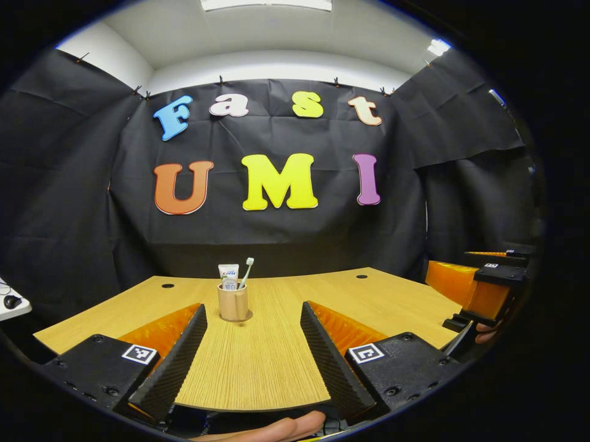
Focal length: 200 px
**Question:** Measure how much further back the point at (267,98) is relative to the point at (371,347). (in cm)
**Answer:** About 84.4 centimetres.

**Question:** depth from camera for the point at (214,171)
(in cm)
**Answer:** About 81.0 centimetres.

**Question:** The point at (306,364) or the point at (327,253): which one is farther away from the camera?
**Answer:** The point at (327,253).

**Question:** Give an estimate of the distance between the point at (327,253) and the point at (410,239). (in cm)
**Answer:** About 50.0 centimetres.

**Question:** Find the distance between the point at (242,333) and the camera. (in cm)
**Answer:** About 36.2 centimetres.

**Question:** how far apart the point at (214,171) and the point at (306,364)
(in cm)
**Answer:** About 86.8 centimetres.

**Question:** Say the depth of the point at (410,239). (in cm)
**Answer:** About 94.7 centimetres.

